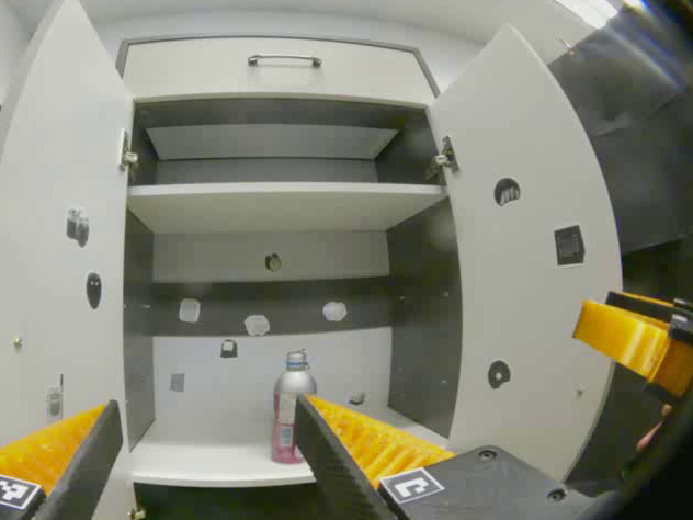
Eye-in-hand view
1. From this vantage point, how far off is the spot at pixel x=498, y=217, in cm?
42.1 cm
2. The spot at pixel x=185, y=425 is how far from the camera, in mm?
556 mm
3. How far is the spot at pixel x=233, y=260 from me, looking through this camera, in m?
0.644 m
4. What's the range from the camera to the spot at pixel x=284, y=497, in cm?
53.4 cm
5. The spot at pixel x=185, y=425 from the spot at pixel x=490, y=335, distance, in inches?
22.0 in
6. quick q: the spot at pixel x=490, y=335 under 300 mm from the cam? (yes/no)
no
